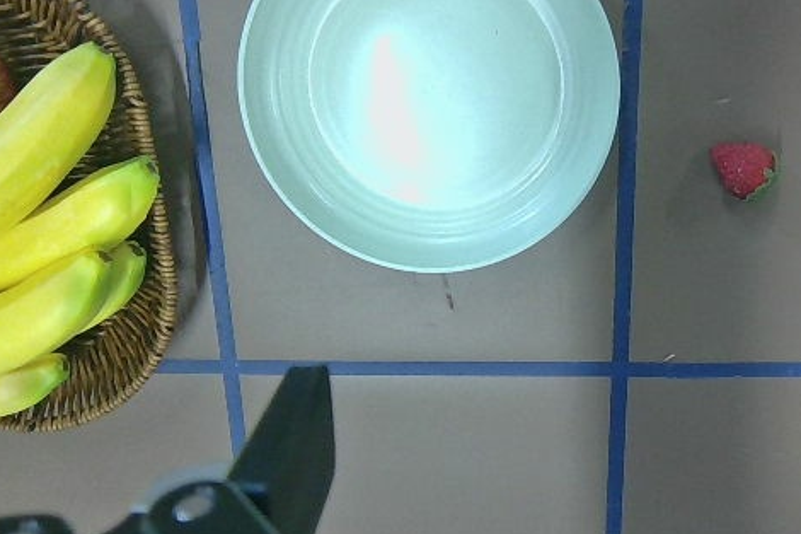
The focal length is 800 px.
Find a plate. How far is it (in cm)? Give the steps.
Pixel: (428, 79)
Edges: (239, 81), (617, 81)
Size in the image = 617 - 239 = 378 px
Real size ≈ 19.6 cm
Distance = focal length × real size / size in the image = 800 × 19.6 / 378 = 41.5 cm
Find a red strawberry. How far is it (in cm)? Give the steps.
Pixel: (743, 162)
Edges: (716, 170), (774, 170)
Size in the image = 774 - 716 = 58 px
Real size ≈ 3.0 cm
Distance = focal length × real size / size in the image = 800 × 3.0 / 58 = 41.4 cm
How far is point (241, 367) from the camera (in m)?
0.492
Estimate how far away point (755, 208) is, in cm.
45.2
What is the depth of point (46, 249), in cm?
40.1
